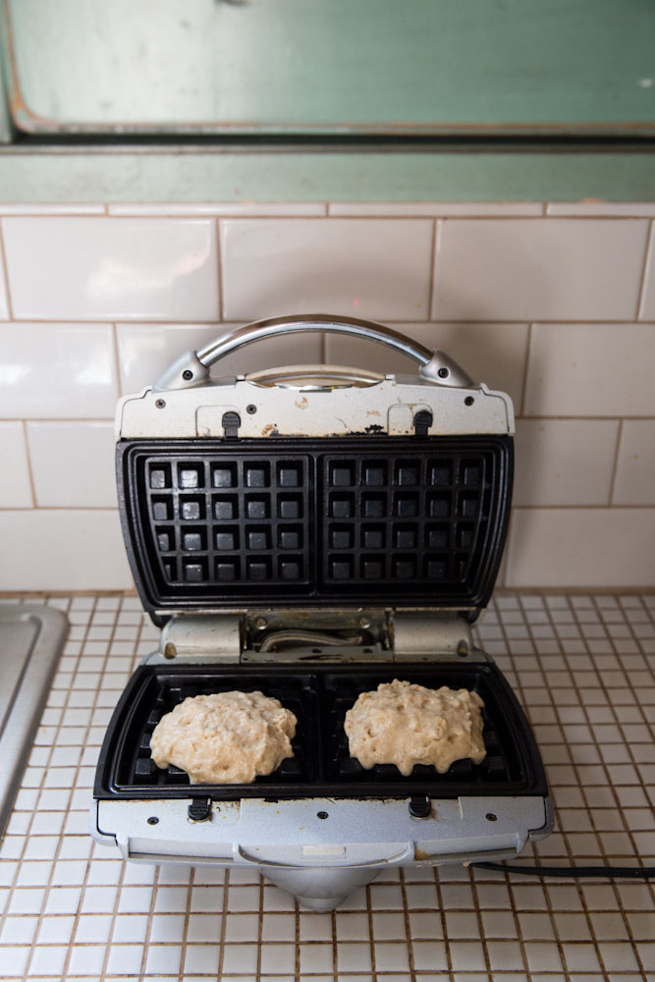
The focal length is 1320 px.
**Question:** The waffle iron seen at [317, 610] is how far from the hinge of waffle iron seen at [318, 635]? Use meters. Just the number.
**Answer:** 0.018

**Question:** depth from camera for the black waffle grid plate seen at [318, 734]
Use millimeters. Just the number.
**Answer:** 777

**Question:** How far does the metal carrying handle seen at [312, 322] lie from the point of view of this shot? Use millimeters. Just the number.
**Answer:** 780

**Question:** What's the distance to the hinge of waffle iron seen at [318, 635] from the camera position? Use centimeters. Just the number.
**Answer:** 85.7

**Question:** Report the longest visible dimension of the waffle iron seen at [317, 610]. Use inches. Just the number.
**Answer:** 14.4

